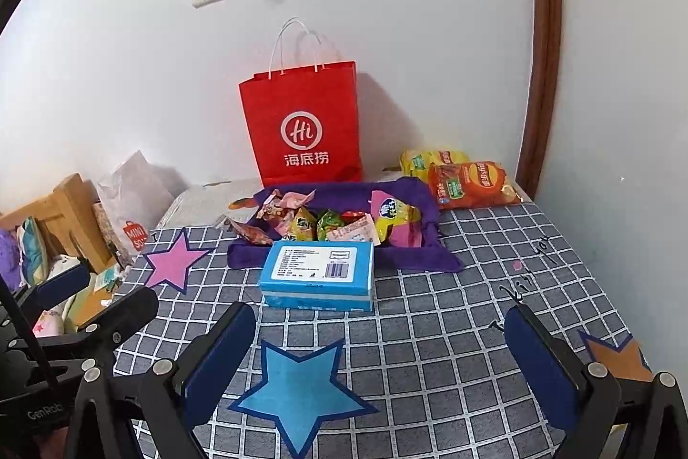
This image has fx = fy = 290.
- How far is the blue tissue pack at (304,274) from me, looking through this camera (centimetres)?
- 37.4 cm.
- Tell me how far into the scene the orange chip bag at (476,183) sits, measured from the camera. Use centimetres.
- 56.9 cm.
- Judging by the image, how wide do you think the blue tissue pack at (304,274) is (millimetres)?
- 96 mm.
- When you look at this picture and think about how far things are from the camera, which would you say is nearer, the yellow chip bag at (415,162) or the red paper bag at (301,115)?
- The red paper bag.
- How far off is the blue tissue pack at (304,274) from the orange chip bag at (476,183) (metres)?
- 0.382 m.
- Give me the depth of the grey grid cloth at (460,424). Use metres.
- 0.255 m.
